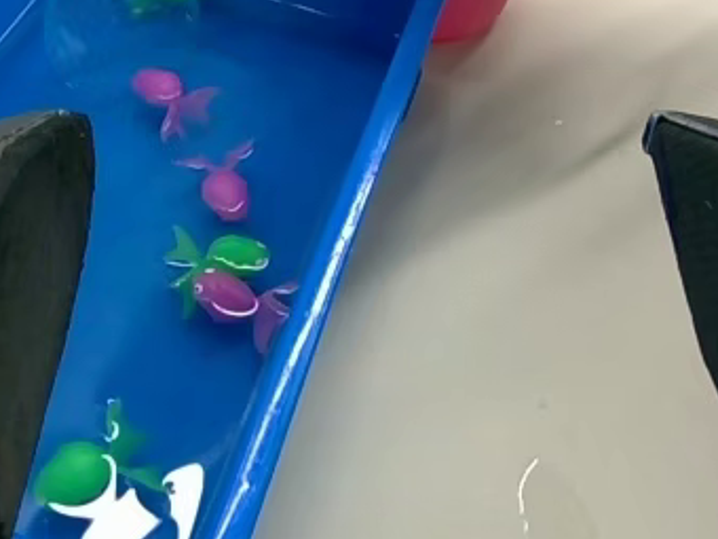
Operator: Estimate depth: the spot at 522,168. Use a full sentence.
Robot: The spot at 522,168 sits 39 centimetres from the camera.
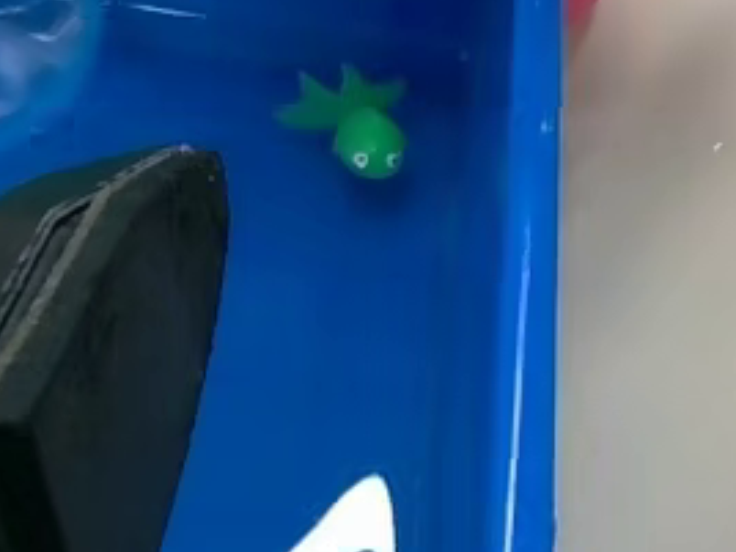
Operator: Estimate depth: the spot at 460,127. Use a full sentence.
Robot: The spot at 460,127 sits 29 centimetres from the camera.
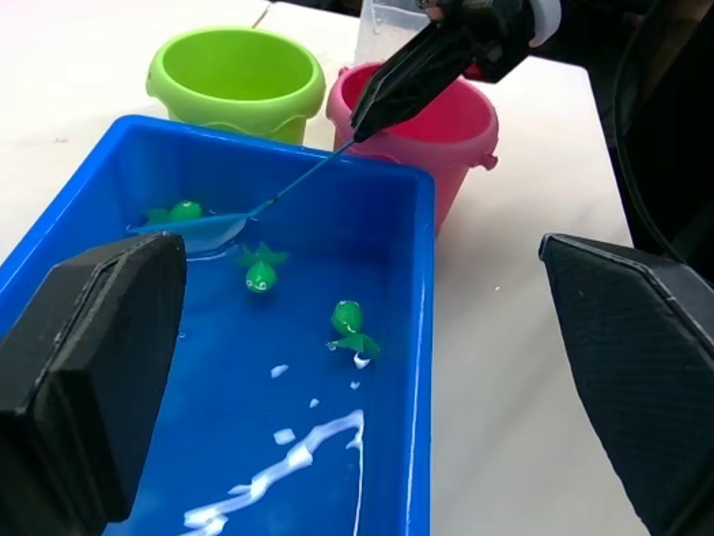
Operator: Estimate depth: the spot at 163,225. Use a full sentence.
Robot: The spot at 163,225 sits 32 centimetres from the camera.
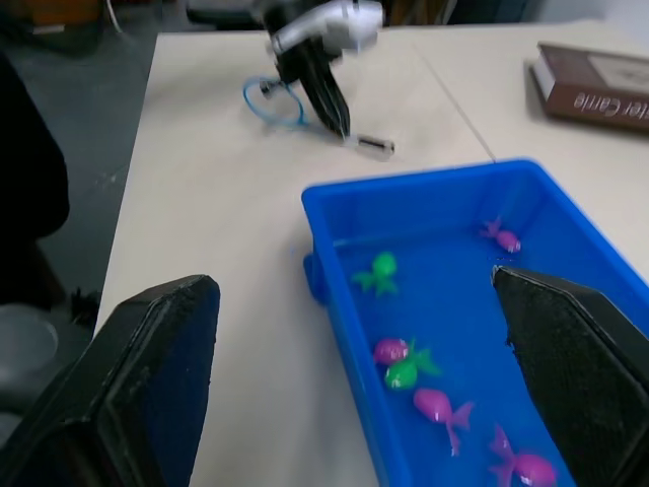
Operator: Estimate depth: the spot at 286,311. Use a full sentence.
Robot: The spot at 286,311 sits 28 centimetres from the camera.
